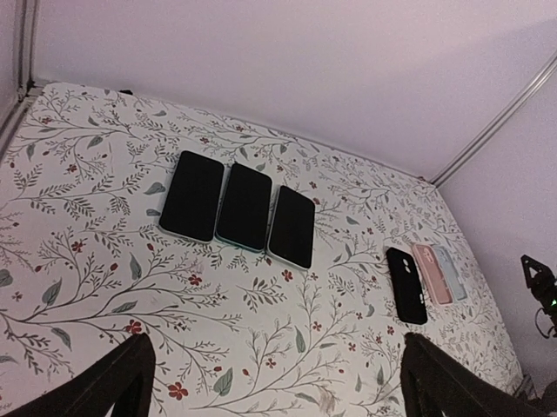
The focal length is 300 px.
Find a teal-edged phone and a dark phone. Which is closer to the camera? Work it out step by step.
Teal-edged phone: pixel (457, 288), depth: about 58.8 cm
Dark phone: pixel (188, 216), depth: about 36.0 cm
Comparison: 36.0 < 58.8
Closer to the camera: dark phone
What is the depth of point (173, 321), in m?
0.28
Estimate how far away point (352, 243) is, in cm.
50.1
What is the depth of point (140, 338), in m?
0.09
